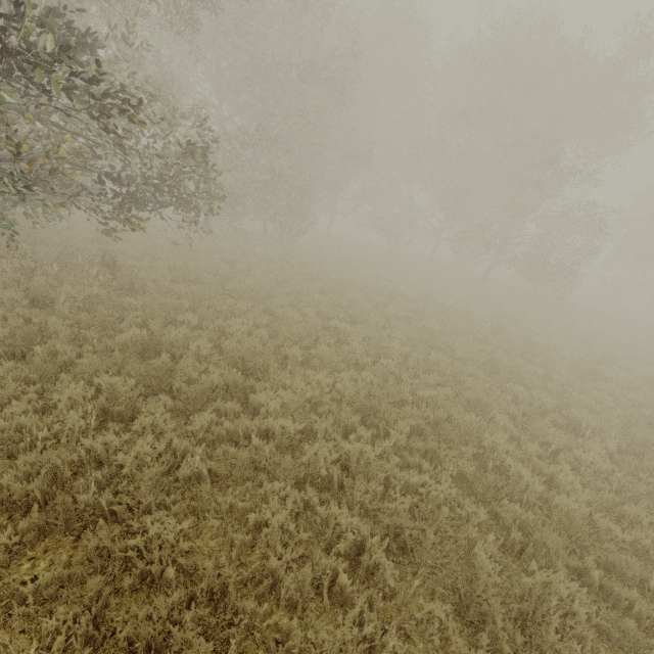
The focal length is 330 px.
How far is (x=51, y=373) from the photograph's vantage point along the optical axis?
5773 millimetres

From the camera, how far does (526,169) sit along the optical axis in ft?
57.0

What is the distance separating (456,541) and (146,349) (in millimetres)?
6547

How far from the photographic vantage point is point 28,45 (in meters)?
4.07

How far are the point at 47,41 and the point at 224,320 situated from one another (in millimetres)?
6518

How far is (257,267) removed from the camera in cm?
1451

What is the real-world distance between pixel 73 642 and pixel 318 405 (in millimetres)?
4498

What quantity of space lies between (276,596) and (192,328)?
258 inches

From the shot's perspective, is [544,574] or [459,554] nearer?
[544,574]

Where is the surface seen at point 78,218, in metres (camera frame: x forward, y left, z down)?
(18.06, 13.74, -6.01)

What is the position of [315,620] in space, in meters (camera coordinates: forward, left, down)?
(3.33, 0.12, 2.99)

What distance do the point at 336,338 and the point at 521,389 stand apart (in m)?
5.11

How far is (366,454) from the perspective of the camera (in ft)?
16.1

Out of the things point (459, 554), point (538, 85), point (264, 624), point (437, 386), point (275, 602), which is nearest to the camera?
point (264, 624)

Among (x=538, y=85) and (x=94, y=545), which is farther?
(x=538, y=85)

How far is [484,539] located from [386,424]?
2485mm

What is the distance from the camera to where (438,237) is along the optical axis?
27719 millimetres

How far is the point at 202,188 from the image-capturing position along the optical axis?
374 inches

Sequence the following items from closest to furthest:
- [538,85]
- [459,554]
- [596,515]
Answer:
1. [459,554]
2. [596,515]
3. [538,85]

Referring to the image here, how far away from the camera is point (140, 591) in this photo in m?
3.27

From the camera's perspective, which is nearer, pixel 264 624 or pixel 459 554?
pixel 264 624

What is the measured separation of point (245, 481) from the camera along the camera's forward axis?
465 cm

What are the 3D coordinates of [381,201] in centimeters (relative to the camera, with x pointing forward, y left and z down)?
(2712, -453, -1038)
